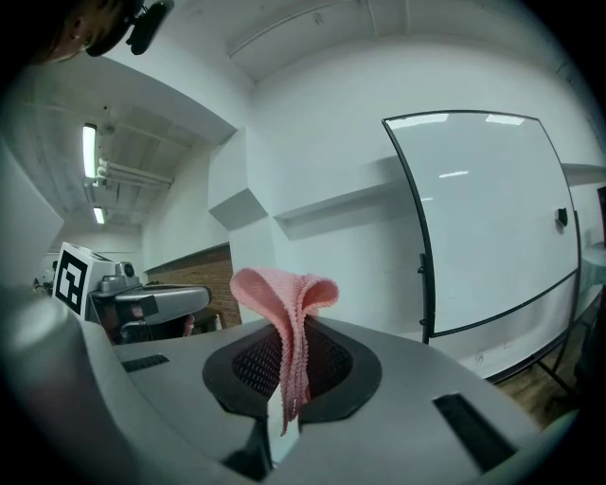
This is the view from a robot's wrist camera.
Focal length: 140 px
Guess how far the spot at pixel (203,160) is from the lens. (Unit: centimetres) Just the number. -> 137.7
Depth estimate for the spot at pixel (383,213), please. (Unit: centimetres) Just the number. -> 72.8
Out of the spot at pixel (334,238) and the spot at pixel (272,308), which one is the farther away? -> spot at pixel (334,238)
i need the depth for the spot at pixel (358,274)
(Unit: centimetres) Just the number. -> 78.6
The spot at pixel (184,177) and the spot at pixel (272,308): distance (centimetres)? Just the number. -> 244.6
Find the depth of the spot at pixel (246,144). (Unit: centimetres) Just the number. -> 74.4
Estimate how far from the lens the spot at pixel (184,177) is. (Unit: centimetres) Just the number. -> 158.7
